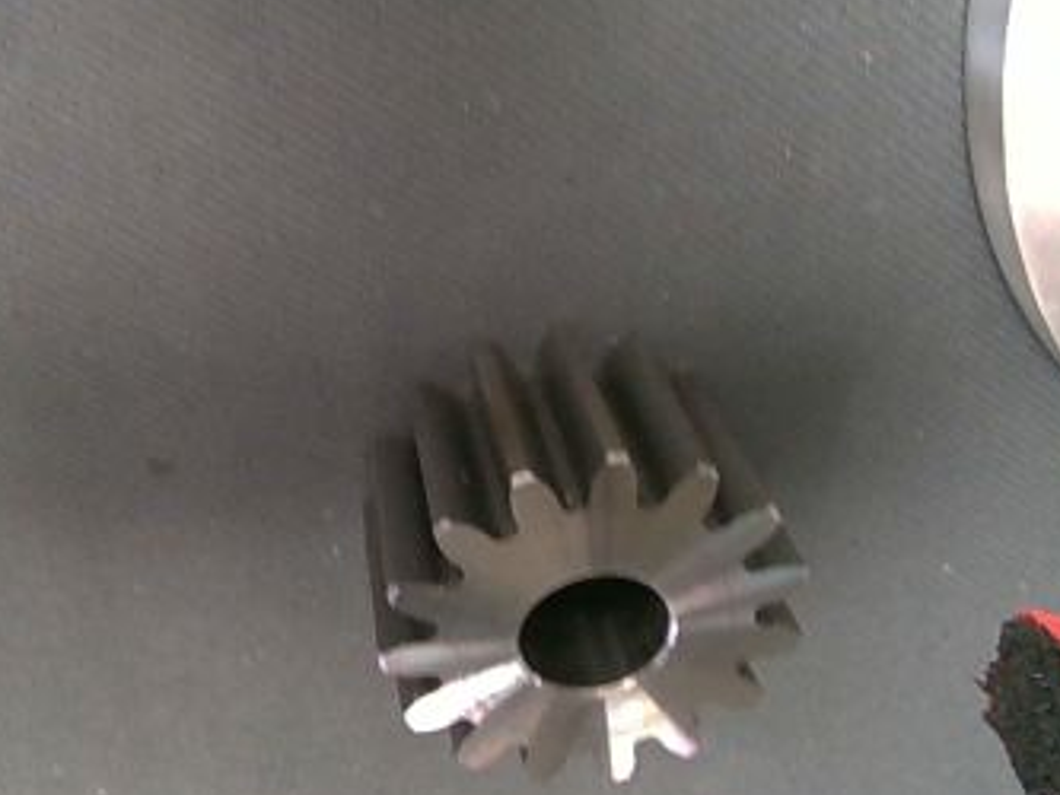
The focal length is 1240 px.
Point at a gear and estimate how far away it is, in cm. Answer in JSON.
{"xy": [587, 567], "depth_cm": 11.5}
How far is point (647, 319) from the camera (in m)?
0.13
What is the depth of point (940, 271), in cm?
13.2
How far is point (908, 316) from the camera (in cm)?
13.4
